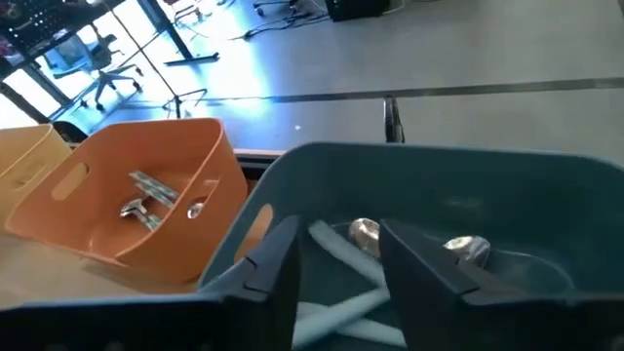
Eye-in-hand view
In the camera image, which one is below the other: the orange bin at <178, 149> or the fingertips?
the fingertips
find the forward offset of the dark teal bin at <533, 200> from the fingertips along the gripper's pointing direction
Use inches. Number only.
2.4
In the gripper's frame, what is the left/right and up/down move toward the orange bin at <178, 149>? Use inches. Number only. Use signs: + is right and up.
(-6.5, -1.6)
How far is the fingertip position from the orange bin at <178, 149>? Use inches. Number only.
11.5
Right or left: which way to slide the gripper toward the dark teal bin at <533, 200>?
right
